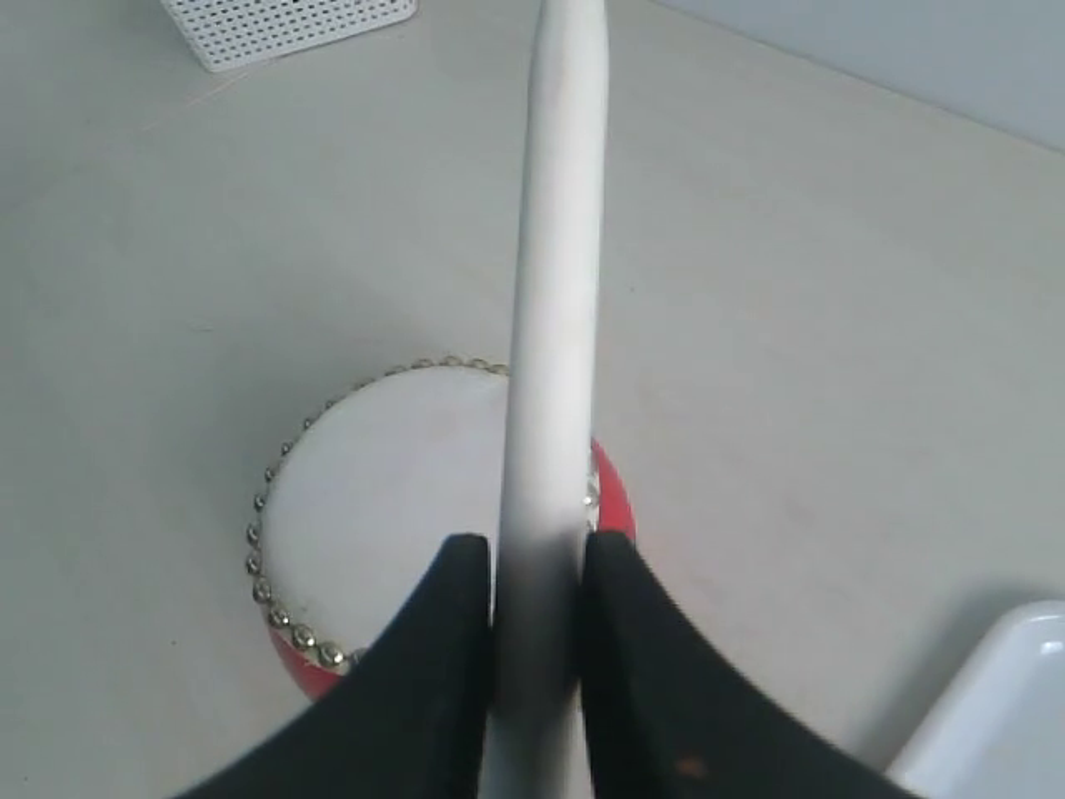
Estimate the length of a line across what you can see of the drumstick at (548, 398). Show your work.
Real size ~ 1.1 cm
Edges: (509, 396), (591, 401)
Size in pixels = sqrt((591 - 509)**2 + (401 - 396)**2) = 82 px
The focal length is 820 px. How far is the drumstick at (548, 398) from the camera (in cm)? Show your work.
Depth = focal length * real size / size in pixels = 820 * 1.1 / 82 = 11.0 cm
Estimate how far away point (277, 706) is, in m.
0.355
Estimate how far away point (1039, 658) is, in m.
0.310
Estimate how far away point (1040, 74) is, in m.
0.463
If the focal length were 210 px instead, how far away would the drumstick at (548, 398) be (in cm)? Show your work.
Depth = focal length * real size / size in pixels = 210 * 1.1 / 82 = 2.8 cm
